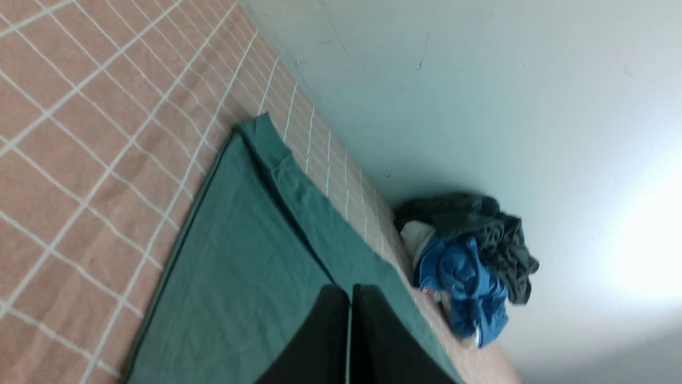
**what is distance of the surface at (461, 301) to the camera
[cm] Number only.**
83.1

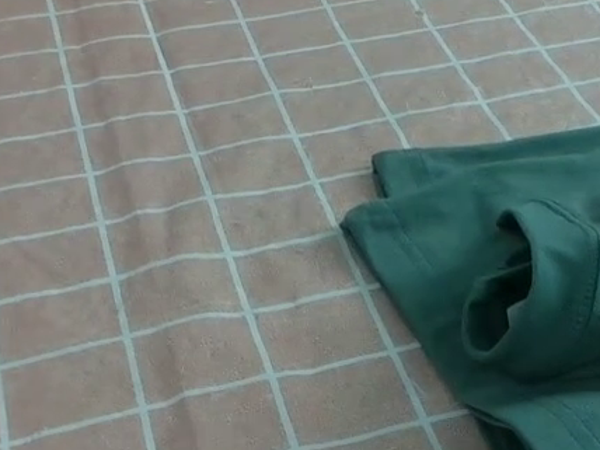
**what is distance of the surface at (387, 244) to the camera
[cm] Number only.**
52.4

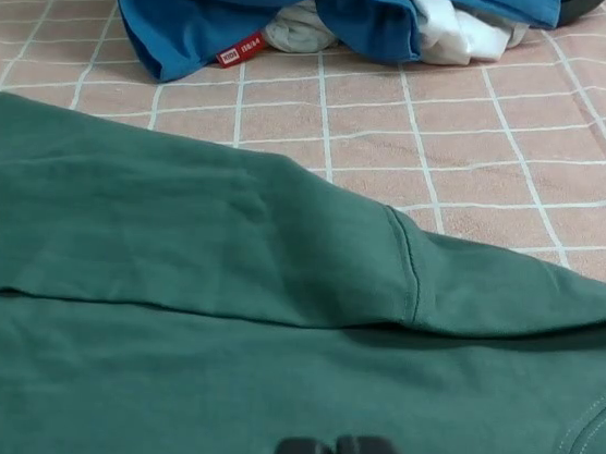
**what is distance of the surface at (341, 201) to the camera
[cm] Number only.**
43.1

